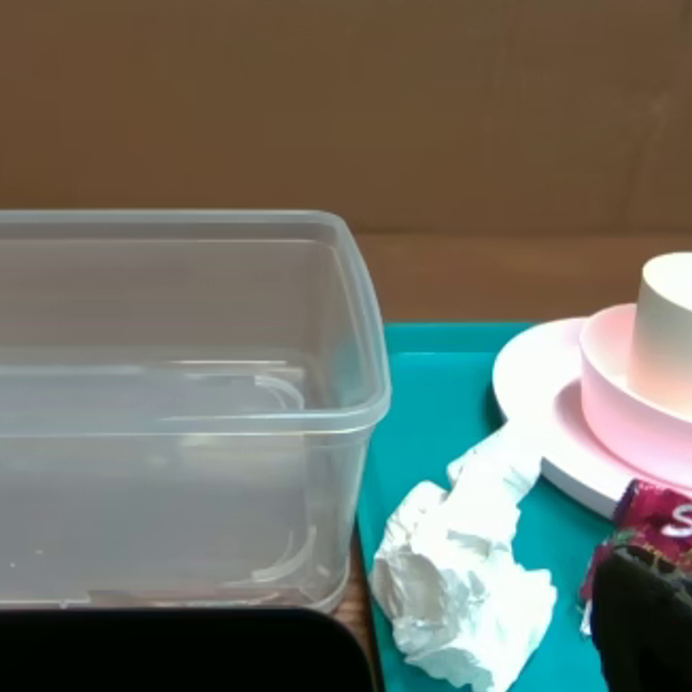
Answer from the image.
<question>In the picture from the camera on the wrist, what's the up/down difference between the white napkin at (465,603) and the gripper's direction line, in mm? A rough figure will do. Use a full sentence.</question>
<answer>In the gripper frame, the vertical correction needed to align with the white napkin is 104 mm down.</answer>
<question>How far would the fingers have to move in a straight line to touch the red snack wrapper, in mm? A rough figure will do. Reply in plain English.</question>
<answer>Straight-line range from the fingertips to the red snack wrapper: 220 mm.</answer>
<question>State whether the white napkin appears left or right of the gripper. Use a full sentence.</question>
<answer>The side of the gripper that the white napkin is on is the right.</answer>
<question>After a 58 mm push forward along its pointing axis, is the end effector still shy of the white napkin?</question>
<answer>Yes</answer>
